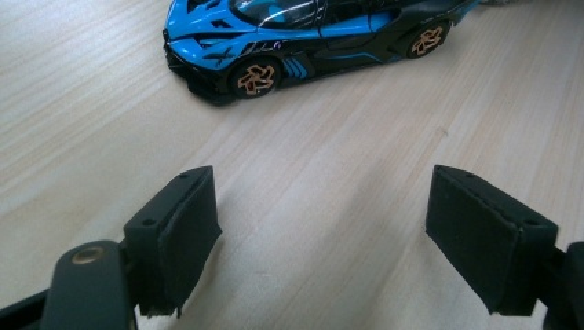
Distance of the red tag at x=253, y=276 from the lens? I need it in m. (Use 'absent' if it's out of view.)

absent

How far away does the car at x=310, y=35 sit from the point where this was shot? I need it in m. (Use 'absent' if it's out of view.)

0.127 metres

